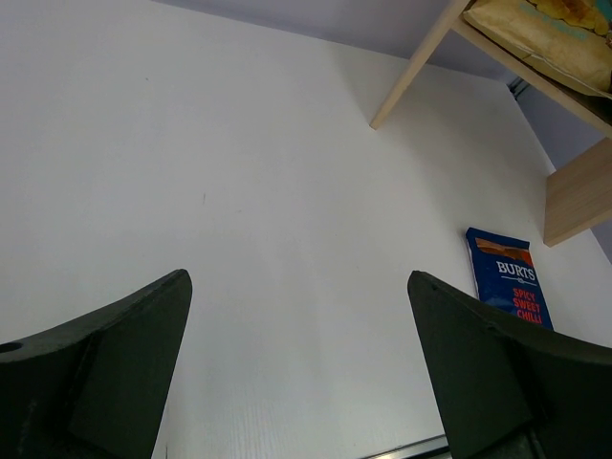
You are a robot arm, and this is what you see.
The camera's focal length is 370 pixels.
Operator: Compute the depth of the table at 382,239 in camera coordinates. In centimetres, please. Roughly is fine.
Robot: 54 cm
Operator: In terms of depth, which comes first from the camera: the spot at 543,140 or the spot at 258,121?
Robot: the spot at 258,121
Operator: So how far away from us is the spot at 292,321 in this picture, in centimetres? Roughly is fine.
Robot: 43 cm
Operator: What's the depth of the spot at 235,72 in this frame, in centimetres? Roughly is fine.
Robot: 60 cm
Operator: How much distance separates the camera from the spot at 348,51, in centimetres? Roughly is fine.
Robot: 75 cm
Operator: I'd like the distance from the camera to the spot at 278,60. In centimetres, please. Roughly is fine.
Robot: 65 cm
